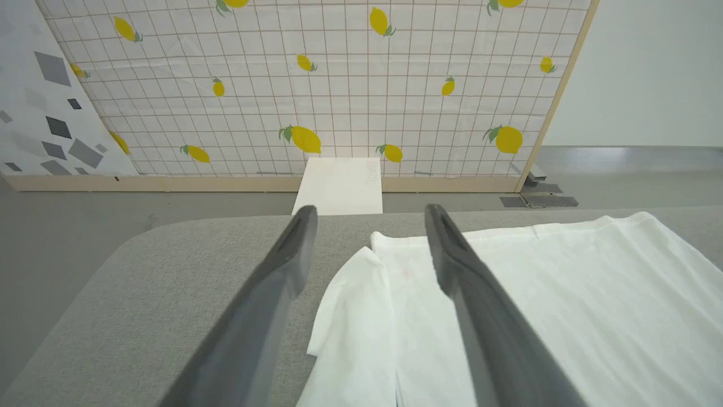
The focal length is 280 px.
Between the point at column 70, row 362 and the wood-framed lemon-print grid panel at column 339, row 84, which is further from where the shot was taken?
the wood-framed lemon-print grid panel at column 339, row 84
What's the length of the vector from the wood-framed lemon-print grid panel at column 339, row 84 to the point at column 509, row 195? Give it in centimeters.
~66.4 centimeters
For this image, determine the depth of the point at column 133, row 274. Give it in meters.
~0.304 meters
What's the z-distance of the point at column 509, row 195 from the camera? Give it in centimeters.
~93.0 centimeters
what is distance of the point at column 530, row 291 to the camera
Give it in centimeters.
~26.0 centimeters
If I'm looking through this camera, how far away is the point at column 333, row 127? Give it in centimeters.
~79.5 centimeters
